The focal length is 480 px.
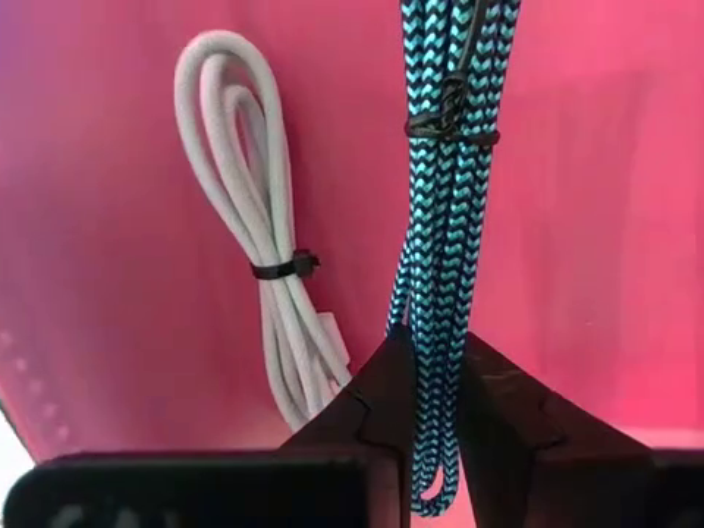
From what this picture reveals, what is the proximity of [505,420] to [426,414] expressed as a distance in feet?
0.096

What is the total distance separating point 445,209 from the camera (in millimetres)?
79

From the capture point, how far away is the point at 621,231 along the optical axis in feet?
0.375

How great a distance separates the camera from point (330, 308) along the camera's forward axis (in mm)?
136

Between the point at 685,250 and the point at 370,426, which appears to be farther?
the point at 685,250

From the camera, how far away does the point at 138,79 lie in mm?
126

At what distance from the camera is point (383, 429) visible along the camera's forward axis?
0.203 ft

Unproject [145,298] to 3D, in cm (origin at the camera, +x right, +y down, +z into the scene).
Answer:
(-5.9, 1.0, 14.2)

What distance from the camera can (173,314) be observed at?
145mm

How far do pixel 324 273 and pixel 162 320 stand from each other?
0.052 m

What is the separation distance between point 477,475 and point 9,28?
0.468ft

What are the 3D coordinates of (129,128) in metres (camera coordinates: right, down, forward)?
(-0.058, -0.036, 0.130)

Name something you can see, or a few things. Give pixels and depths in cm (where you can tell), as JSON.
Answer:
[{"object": "teal braided cord", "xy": [452, 192]}, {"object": "white cord", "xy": [247, 220]}, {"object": "bin floor", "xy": [650, 192], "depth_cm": 11.0}]

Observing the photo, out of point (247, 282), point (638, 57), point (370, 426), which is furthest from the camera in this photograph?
point (247, 282)

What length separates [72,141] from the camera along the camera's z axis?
0.424 ft

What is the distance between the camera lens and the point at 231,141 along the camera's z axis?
0.108m

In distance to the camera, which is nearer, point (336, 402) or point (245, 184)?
point (336, 402)

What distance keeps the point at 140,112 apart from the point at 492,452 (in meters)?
0.118
